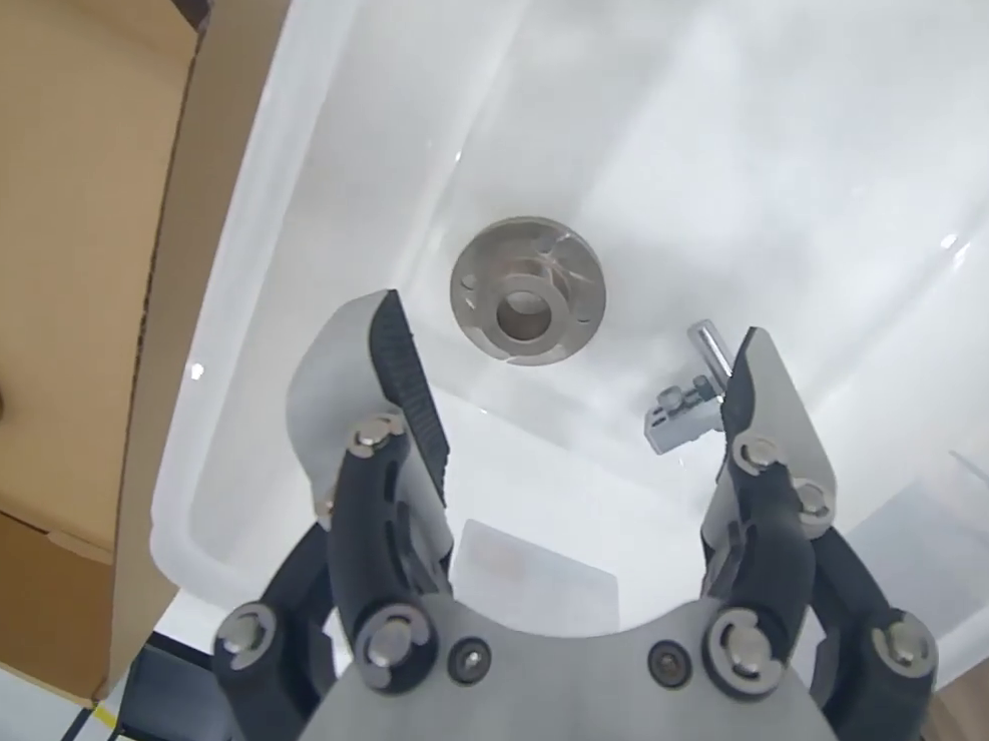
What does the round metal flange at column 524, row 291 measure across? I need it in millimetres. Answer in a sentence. A grasp on the round metal flange at column 524, row 291 requires a jaw opening of about 54 mm.
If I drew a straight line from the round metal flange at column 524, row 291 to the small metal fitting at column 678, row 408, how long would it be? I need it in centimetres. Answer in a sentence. Between the round metal flange at column 524, row 291 and the small metal fitting at column 678, row 408, the distance is 7.7 cm.
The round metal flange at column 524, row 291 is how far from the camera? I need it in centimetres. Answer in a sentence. From where the picture was taken, the round metal flange at column 524, row 291 is about 16.4 cm away.
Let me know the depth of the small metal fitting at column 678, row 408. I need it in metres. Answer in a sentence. The small metal fitting at column 678, row 408 appears at a camera distance of 0.187 m.
